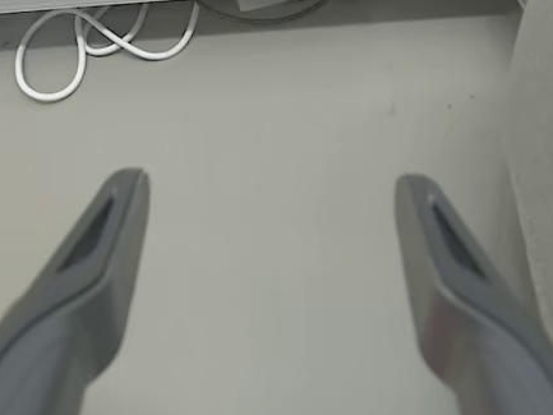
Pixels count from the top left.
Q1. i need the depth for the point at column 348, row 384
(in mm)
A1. Around 425 mm.

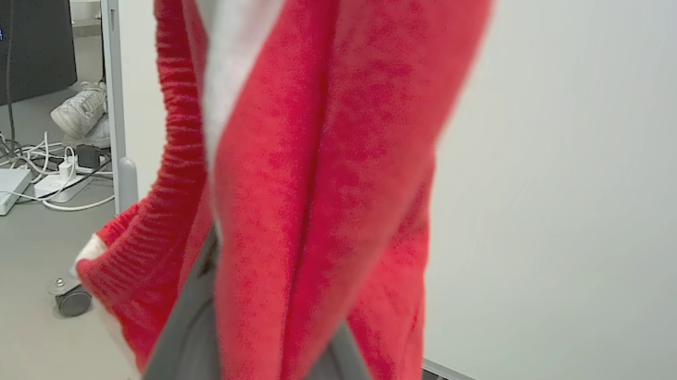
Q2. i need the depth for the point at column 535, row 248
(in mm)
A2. Around 598 mm.

